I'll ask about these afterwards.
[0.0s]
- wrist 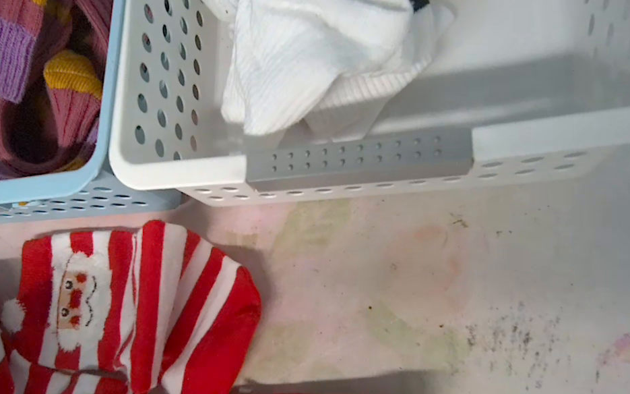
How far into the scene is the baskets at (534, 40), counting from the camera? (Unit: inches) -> 10 inches
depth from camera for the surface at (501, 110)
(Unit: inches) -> 10 inches
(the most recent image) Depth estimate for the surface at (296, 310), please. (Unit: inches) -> 10 inches
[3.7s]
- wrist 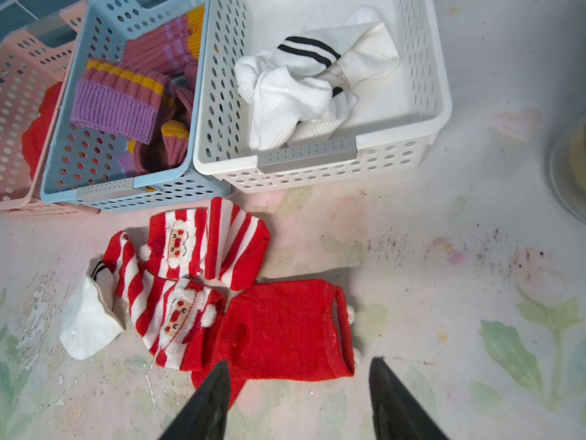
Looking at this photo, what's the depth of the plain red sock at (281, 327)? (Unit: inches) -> 9 inches
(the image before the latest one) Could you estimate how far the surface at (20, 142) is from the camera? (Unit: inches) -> 10 inches
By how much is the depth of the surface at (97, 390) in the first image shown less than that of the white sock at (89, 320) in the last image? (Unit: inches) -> 2 inches
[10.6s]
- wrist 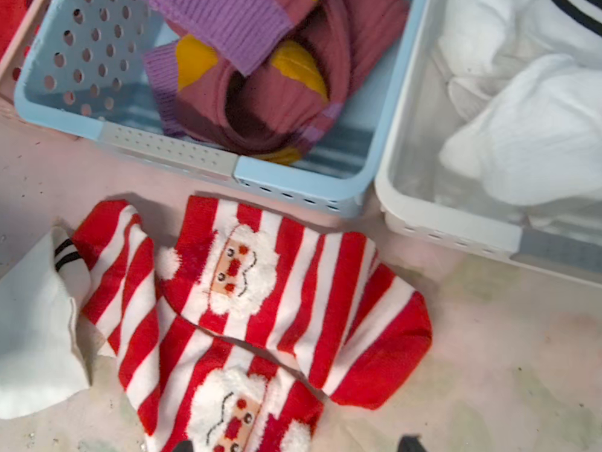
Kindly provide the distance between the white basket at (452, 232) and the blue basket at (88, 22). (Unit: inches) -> 10 inches
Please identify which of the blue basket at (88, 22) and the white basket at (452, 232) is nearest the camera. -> the white basket
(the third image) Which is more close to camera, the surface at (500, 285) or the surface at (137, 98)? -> the surface at (500, 285)
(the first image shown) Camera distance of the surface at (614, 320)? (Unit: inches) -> 8 inches
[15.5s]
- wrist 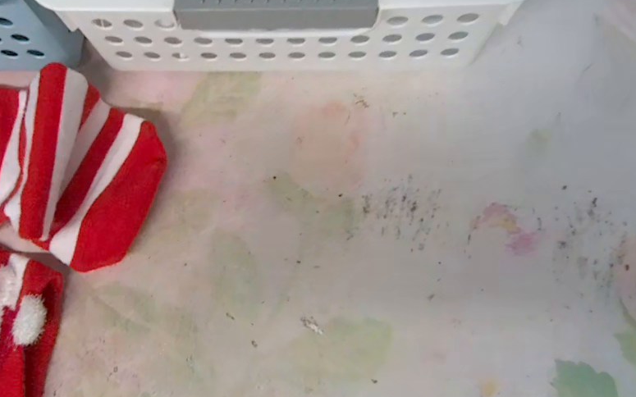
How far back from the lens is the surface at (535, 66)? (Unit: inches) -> 12 inches
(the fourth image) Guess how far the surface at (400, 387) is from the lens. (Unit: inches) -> 10 inches
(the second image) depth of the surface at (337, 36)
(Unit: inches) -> 10 inches
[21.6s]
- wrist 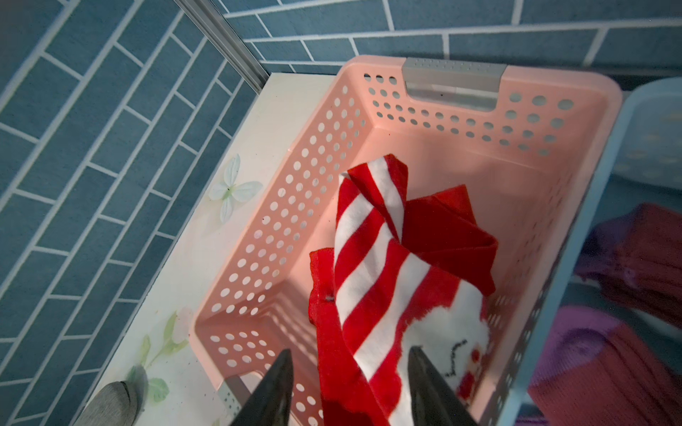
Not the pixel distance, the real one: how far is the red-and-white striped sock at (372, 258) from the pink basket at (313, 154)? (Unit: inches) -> 6 inches
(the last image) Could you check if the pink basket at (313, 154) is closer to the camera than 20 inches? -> yes
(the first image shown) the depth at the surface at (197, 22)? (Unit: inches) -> 11 inches
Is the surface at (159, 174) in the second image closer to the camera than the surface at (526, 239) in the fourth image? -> yes
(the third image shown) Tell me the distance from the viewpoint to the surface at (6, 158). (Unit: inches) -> 13 inches
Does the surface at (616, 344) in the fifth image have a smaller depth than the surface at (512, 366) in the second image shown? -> yes
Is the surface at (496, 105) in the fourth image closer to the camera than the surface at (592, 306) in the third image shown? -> no
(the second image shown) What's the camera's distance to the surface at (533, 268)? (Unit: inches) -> 8 inches
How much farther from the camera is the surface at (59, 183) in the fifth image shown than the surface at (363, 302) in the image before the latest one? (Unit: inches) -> 2 inches
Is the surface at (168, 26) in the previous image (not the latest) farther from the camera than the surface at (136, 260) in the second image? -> no
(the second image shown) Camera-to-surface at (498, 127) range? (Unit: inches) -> 9 inches
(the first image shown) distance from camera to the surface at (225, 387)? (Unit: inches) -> 9 inches
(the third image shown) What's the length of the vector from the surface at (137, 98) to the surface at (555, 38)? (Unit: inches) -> 11 inches
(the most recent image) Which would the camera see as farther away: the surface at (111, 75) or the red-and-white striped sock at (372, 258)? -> the surface at (111, 75)
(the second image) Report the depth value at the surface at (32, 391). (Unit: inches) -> 13 inches
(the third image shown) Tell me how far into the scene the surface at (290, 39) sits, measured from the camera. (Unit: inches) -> 10 inches
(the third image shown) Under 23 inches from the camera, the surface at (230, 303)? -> yes
